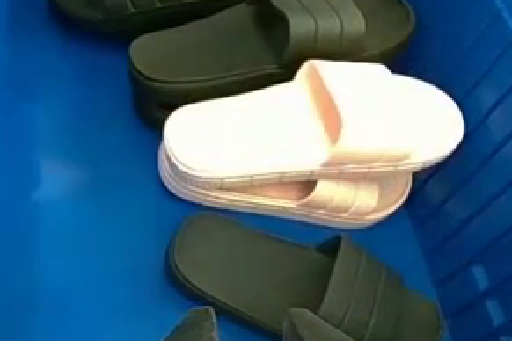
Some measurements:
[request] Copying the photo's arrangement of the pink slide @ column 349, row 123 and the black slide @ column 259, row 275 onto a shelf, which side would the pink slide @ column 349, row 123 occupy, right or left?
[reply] right
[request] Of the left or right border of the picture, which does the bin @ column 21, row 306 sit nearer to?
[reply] left
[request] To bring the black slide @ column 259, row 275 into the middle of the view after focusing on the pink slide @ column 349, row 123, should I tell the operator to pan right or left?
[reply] left
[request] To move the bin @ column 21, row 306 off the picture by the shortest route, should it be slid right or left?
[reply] left
